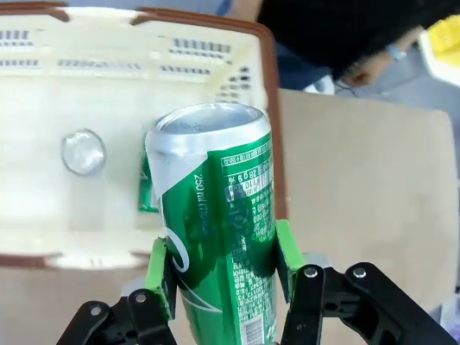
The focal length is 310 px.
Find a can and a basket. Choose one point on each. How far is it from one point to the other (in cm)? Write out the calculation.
Can: pixel (208, 150), depth ≈ 10.4 cm
Basket: pixel (32, 73), depth ≈ 40.8 cm
Gap across the image ≈ 28.3 cm
Depth gap = 40.8 - 10.4 = 30.4 cm
Total distance = sqrt(gap across the image^2 + depth gap^2) = sqrt(28.3^2 + 30.4^2) = 41.5 cm
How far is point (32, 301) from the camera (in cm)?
37.4
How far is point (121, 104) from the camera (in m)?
0.466
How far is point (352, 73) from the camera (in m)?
0.687
